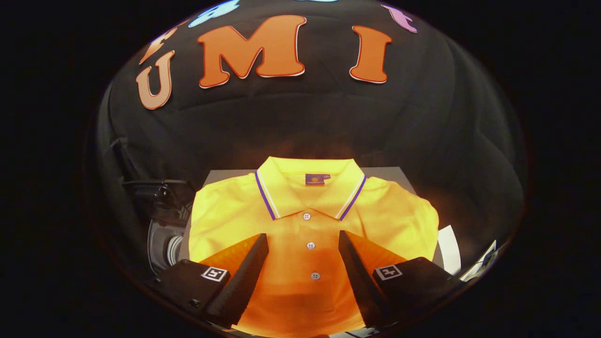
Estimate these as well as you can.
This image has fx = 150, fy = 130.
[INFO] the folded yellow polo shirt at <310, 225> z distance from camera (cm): 17.9
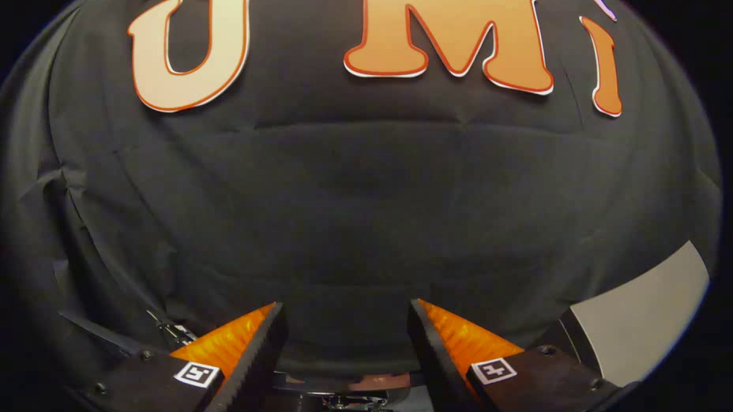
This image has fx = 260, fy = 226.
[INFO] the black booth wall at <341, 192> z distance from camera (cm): 41.9
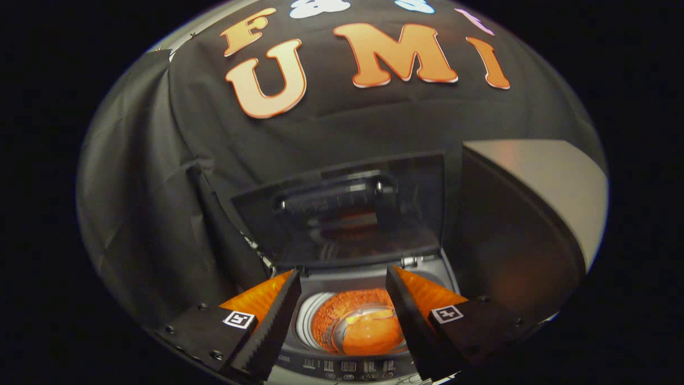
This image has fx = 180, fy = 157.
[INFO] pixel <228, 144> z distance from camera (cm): 64.1
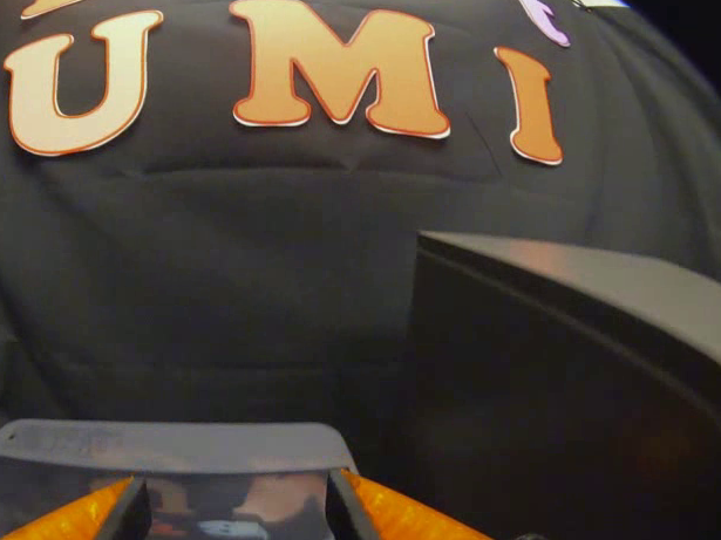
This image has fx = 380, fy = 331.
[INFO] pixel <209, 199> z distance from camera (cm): 56.8
